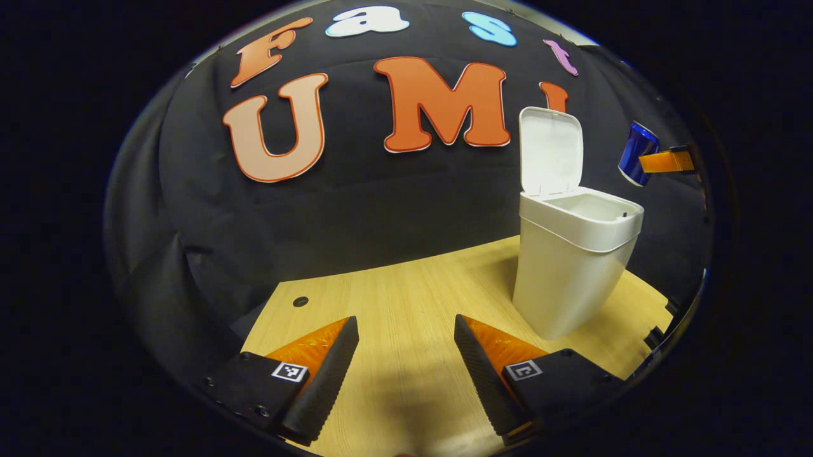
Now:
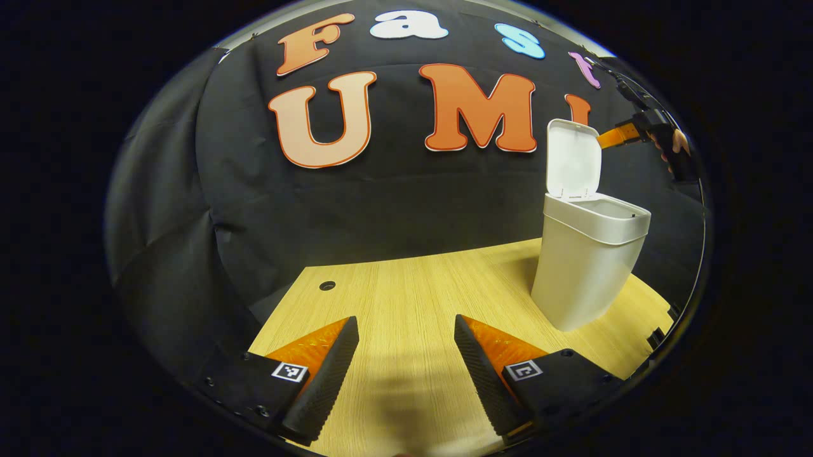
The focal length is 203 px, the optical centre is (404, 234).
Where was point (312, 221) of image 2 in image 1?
[277, 236]
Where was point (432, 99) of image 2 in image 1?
[390, 96]
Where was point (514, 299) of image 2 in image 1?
[495, 308]
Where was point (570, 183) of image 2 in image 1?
[548, 177]
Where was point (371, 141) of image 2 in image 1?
[326, 149]
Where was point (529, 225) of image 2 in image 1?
[506, 224]
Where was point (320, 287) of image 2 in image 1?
[293, 303]
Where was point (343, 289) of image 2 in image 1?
[316, 304]
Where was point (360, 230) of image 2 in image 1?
[326, 242]
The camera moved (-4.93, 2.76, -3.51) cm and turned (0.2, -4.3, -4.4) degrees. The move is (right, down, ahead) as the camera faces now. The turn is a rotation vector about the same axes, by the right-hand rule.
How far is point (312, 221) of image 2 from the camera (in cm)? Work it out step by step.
Same point in image 1: (277, 236)
Lens distortion: too large to triangulate
Depth ~ 54.8 cm
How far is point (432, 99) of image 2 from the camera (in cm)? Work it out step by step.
Same point in image 1: (390, 96)
Lens distortion: too large to triangulate
Depth ~ 40.9 cm
